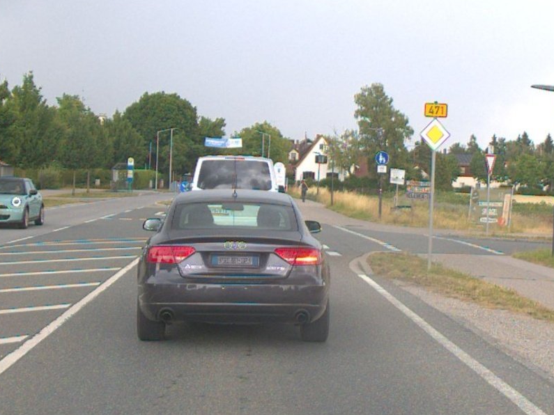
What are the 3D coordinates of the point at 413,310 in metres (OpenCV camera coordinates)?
(1.63, 1.17, 13.52)

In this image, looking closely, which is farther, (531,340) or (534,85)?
(534,85)

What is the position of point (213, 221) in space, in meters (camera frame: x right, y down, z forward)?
(-0.57, 0.12, 10.07)

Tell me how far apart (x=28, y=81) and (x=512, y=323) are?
58.2 metres

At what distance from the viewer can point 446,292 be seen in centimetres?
1632

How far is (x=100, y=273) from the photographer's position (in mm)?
18231

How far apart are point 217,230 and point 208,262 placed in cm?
48

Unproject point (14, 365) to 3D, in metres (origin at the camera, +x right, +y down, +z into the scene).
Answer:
(-2.15, 1.23, 9.24)

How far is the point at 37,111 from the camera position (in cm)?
6716

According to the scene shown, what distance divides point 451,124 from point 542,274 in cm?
440

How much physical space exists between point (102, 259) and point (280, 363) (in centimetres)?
1241

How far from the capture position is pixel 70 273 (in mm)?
18244

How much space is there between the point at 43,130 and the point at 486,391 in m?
61.8

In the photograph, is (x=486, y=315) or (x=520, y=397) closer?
(x=520, y=397)

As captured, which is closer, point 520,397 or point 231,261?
point 520,397

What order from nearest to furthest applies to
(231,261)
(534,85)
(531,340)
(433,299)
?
1. (231,261)
2. (531,340)
3. (433,299)
4. (534,85)

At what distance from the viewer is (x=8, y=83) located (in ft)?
186

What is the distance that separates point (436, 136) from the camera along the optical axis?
20.3 metres

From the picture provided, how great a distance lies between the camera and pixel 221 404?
7723 millimetres

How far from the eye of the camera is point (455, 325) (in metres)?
12.2

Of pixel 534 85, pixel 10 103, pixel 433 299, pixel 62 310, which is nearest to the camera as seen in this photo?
pixel 62 310

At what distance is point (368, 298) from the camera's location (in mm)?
14845

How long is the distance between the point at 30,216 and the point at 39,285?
1774 centimetres
